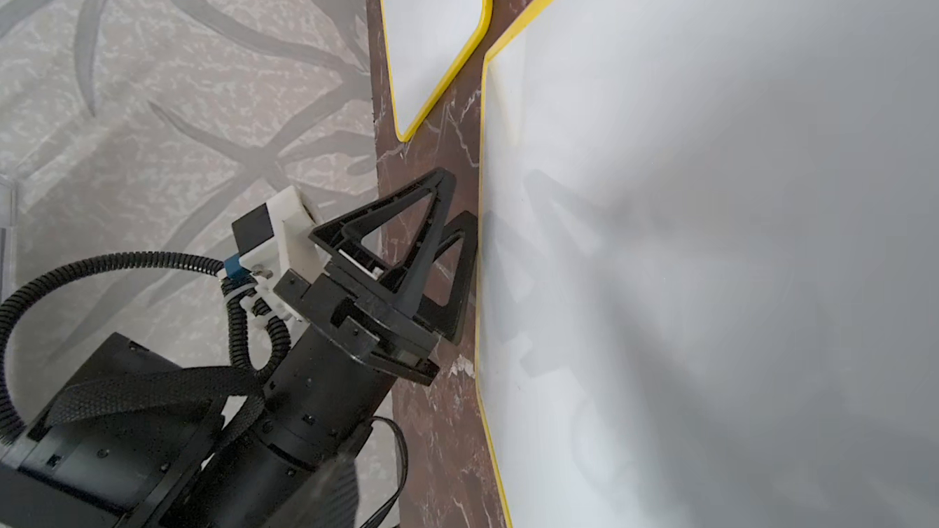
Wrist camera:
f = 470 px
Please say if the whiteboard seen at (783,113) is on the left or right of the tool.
right
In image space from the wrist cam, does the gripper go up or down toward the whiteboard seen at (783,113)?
up
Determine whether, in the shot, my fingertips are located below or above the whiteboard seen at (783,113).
below
